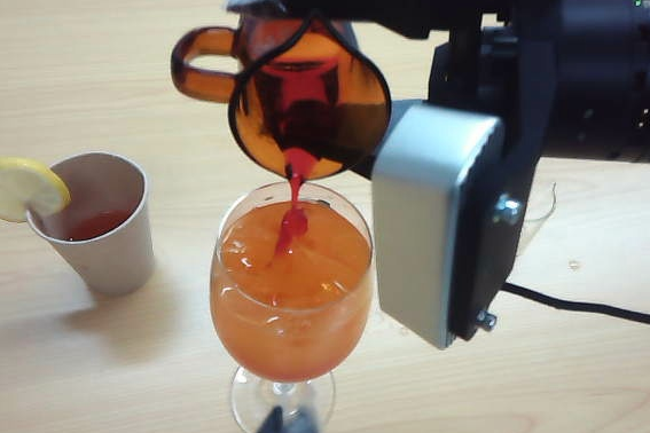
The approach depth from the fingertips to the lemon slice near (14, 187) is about 228 mm.
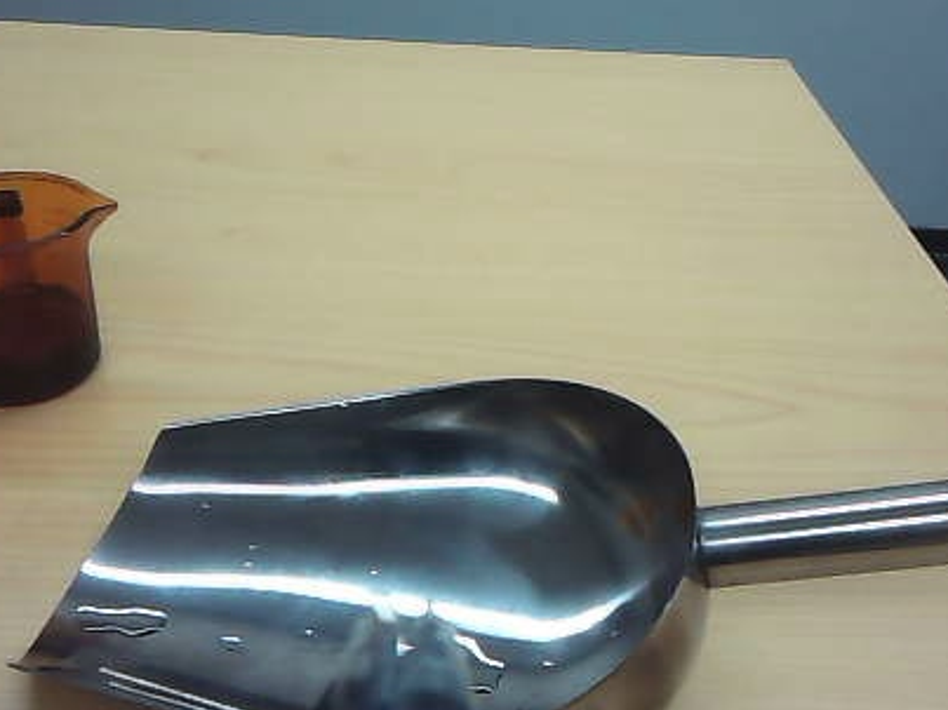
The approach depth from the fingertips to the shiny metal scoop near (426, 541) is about 142 mm.
